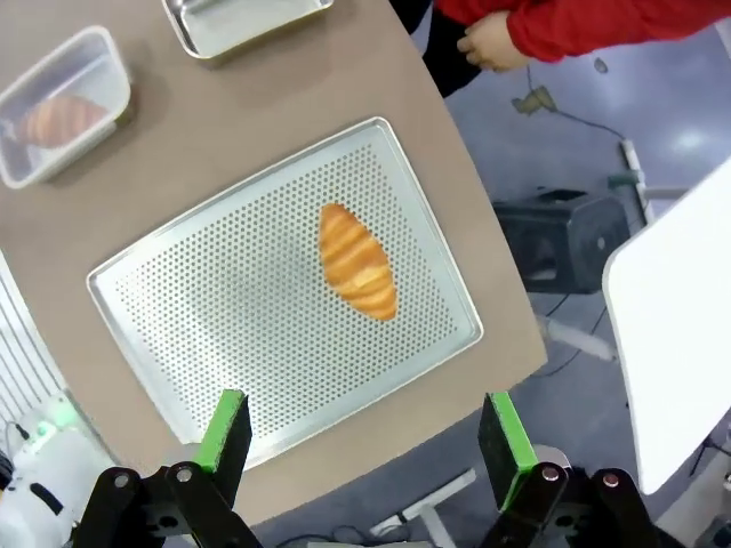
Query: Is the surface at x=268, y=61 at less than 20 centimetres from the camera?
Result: no
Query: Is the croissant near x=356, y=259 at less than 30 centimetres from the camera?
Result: no
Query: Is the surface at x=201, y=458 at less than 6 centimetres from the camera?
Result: no
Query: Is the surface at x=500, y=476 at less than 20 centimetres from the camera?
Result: yes
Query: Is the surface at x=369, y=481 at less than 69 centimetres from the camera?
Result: no
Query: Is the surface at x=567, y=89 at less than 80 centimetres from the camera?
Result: no
